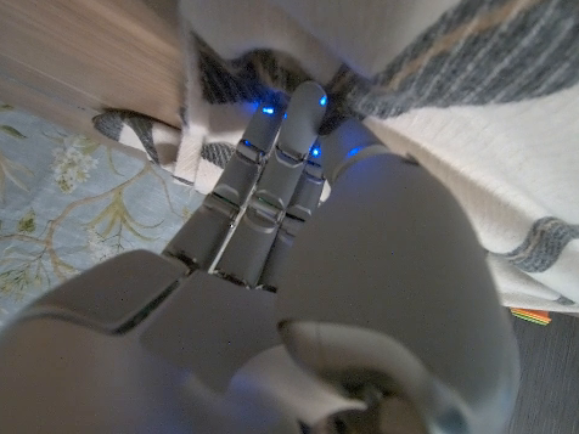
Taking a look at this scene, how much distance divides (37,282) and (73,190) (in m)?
0.179

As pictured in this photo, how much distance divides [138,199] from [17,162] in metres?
0.205

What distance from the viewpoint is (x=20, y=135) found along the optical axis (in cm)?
52.2

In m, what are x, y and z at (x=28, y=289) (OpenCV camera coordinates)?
(-0.504, 0.131, 0.528)

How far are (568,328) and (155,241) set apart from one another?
2.162 m

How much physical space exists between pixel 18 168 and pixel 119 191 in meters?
0.164

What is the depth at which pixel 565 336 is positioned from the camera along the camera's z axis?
4.893ft

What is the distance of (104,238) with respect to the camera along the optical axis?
57.8cm

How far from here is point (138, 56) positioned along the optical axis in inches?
6.63

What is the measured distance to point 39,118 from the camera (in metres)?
0.532

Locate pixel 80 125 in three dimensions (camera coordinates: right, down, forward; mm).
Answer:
(-340, -137, 453)

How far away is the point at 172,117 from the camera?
25.2 cm

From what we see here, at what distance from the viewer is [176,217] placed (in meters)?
0.637

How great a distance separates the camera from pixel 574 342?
57.85 inches

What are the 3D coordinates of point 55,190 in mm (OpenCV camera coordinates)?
(-461, -48, 543)

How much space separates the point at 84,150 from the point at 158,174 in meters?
0.139

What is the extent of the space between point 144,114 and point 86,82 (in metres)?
0.048

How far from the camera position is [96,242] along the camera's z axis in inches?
22.53
